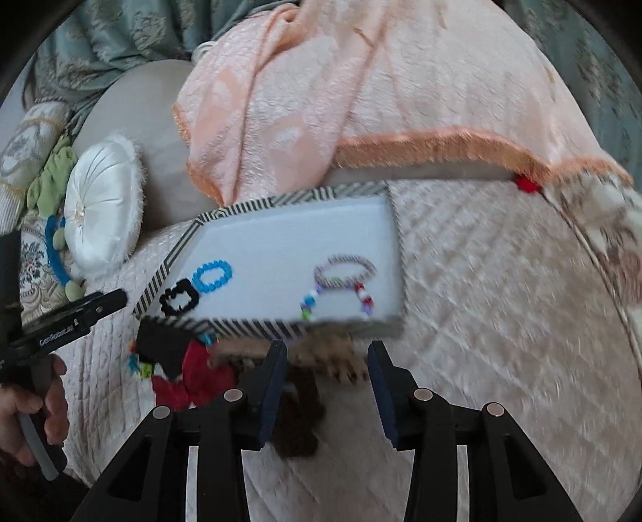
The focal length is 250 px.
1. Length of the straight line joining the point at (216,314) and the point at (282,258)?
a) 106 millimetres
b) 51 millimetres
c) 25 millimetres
a)
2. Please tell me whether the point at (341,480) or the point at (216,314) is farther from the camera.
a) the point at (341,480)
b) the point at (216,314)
b)
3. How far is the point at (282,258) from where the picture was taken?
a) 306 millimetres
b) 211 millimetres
a)
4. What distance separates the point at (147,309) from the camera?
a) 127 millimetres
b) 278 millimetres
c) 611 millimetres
b)
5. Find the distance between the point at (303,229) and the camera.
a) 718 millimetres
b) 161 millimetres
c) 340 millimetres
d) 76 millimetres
c)
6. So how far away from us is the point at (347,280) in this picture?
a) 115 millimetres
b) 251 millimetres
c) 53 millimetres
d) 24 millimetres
b)
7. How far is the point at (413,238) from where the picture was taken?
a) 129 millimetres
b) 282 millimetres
b)
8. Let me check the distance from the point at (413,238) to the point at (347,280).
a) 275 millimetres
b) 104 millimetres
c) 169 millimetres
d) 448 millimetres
b)
